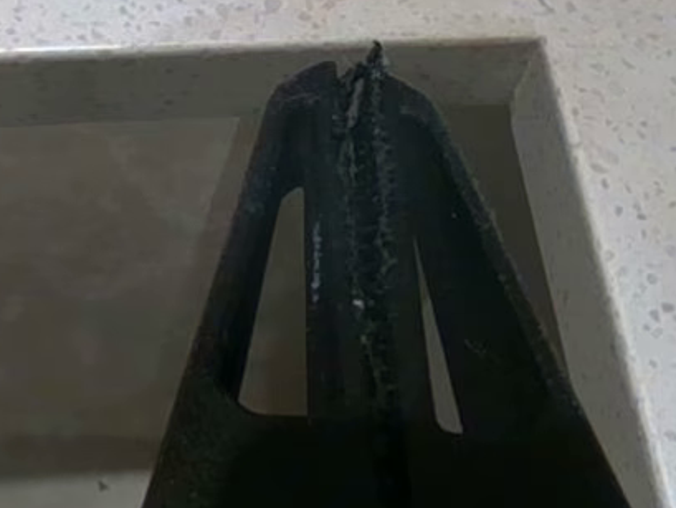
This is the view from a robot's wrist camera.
1. Tell me: point (152, 50) or point (119, 316), which is nearer the camera? Reply in plain English.
Point (152, 50) and point (119, 316) differ in depth, and the closer of them is point (152, 50).
2. Of point (0, 260) and point (154, 63), which lies nearer to the camera? Reply in plain English.
For point (0, 260) versus point (154, 63), closer to the camera is point (154, 63).
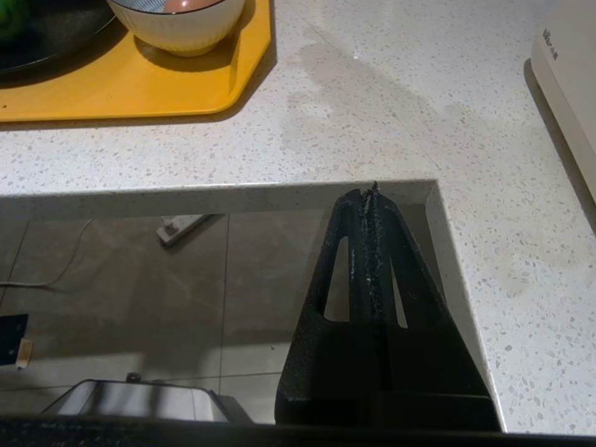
3. Tell me: point (498, 302) or point (140, 245), which is nearer the camera? Reply in plain English.
Point (498, 302) and point (140, 245) differ in depth, and the closer of them is point (498, 302).
4. Of point (546, 209) and point (12, 326), which lies nearer to the camera? Reply in plain English.
For point (546, 209) versus point (12, 326), closer to the camera is point (546, 209).
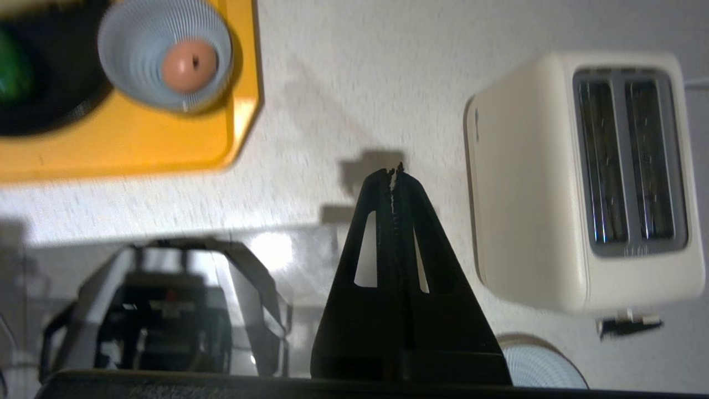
5. Of point (679, 242) and point (216, 105), which lies nearer to the camera? Reply in plain English.
For point (679, 242) versus point (216, 105), closer to the camera is point (679, 242).
